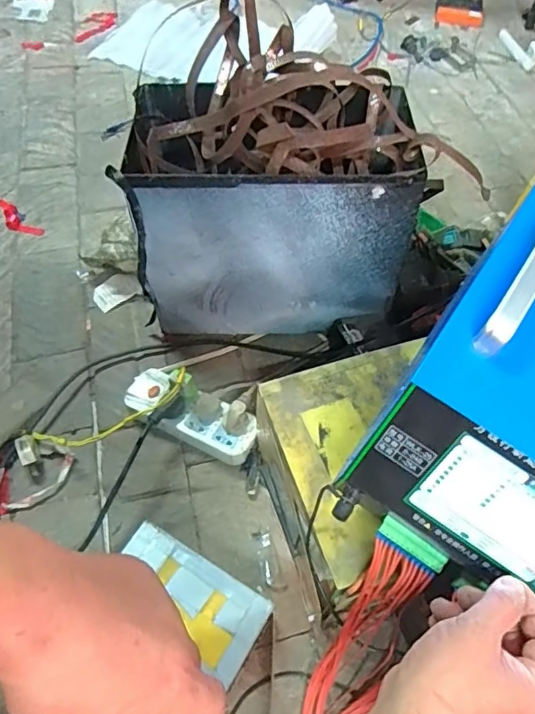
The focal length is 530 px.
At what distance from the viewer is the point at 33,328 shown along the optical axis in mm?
863

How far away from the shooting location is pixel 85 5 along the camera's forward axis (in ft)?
4.555

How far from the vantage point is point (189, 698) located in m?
0.283

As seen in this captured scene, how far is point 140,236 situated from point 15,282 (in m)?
0.364

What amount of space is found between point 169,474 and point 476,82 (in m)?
1.193

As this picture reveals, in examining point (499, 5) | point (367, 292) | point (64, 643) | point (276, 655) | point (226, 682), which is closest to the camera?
point (64, 643)

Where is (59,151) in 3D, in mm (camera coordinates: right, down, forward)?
(-422, -417, 1099)

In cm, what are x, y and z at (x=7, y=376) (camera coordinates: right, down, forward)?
(-39.4, 3.0, 81.0)

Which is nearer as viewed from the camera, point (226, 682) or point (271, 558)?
point (226, 682)

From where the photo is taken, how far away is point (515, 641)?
38.0cm

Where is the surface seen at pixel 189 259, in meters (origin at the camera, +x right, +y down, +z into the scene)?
(-0.103, -0.130, 0.710)

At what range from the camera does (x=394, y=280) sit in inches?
29.28

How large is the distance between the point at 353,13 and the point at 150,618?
61.39 inches

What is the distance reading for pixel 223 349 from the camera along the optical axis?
82.9 centimetres

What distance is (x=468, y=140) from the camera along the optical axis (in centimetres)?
114.3

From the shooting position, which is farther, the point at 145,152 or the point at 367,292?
the point at 367,292

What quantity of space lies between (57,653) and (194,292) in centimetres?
57.5

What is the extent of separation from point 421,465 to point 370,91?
0.518m

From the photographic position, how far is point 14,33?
1.325 metres

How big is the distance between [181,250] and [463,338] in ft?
1.382

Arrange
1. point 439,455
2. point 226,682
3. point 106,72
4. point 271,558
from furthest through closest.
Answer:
1. point 106,72
2. point 271,558
3. point 226,682
4. point 439,455

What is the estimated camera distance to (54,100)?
1.201 m
